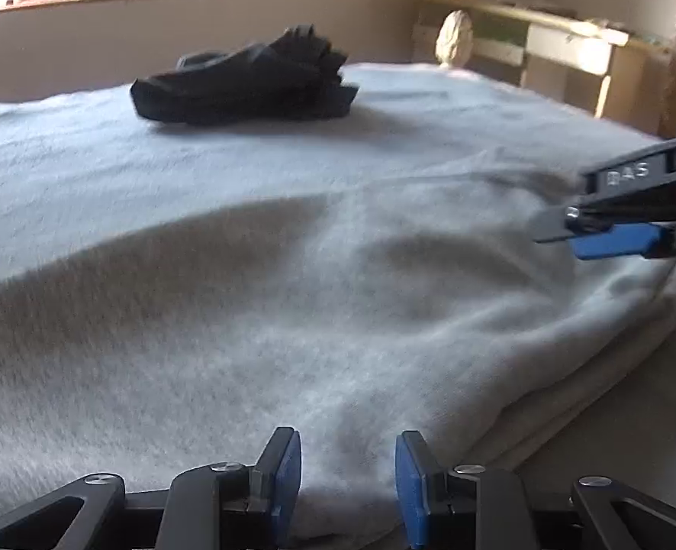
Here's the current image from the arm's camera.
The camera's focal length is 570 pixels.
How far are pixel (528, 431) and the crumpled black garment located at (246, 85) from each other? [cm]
Just about 53.0cm.
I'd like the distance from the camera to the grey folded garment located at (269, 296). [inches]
I'd estimate 11.2in.
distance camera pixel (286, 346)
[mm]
The depth is 251mm.
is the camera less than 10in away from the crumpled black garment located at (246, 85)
no
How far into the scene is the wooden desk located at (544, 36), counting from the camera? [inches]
It's 60.3in away.
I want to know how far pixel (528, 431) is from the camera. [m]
Approximately 0.216m.
